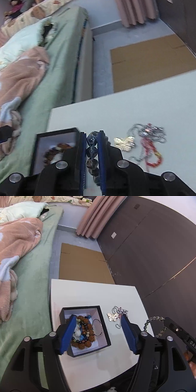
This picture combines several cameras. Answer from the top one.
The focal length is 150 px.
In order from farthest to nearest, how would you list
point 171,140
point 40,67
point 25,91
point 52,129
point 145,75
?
point 145,75 → point 40,67 → point 25,91 → point 52,129 → point 171,140

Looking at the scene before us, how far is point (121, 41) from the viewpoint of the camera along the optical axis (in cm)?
149.4

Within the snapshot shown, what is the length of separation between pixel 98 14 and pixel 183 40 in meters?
1.00

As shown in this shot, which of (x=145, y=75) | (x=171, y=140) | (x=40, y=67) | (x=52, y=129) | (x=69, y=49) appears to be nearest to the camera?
(x=171, y=140)

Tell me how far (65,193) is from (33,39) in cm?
94.4

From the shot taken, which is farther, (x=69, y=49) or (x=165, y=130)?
(x=69, y=49)

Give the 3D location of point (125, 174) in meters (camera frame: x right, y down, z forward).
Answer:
(0.014, 0.039, 0.069)

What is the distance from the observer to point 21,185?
5.5 cm

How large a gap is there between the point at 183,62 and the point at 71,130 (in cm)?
103.0

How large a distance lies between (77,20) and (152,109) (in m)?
1.07

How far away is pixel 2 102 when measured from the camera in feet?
1.56

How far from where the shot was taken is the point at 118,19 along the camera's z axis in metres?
1.65

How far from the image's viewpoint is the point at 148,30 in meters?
1.46

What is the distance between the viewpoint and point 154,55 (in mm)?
1162

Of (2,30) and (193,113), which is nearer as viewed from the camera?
(193,113)

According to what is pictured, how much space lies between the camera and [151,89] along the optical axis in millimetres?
370

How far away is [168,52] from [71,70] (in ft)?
2.82

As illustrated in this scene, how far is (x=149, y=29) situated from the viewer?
4.843 feet

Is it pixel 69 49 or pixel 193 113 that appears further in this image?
pixel 69 49

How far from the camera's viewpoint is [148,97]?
0.36m

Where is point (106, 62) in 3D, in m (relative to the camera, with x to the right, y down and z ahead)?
(0.074, -0.318, 1.336)

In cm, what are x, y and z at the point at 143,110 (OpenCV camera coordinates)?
(10.6, 2.9, 34.3)

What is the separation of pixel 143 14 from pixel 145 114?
154.9 cm
